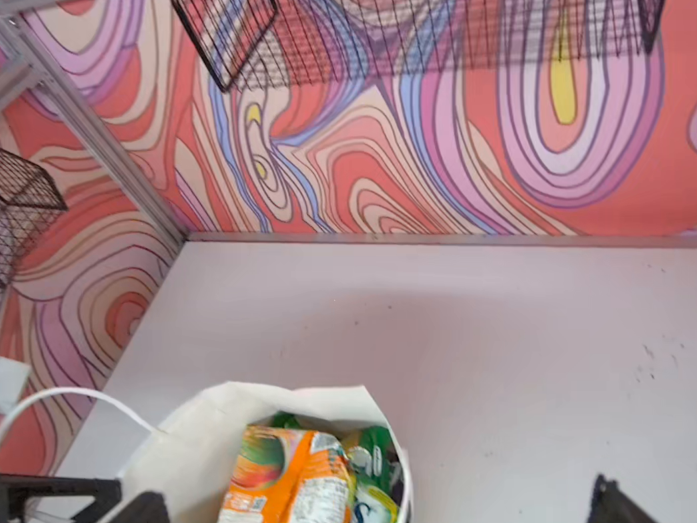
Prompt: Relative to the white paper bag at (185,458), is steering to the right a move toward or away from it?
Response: away from

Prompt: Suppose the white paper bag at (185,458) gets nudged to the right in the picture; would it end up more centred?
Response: yes

